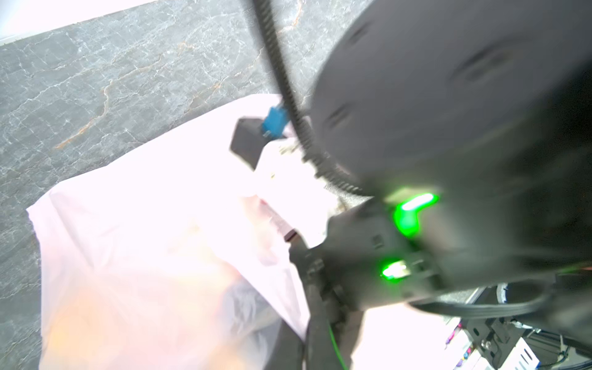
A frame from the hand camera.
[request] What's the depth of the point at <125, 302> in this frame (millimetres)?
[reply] The camera sees the point at <125, 302> at a depth of 241 millimetres.
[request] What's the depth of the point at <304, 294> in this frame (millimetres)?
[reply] The camera sees the point at <304, 294> at a depth of 92 millimetres.
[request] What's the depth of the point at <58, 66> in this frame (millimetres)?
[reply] The camera sees the point at <58, 66> at a depth of 316 millimetres.
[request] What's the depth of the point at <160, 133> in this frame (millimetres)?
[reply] The camera sees the point at <160, 133> at a depth of 312 millimetres.
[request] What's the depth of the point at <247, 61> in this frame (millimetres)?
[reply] The camera sees the point at <247, 61> at a depth of 371 millimetres.
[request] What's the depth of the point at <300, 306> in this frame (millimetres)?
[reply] The camera sees the point at <300, 306> at a depth of 83 millimetres.
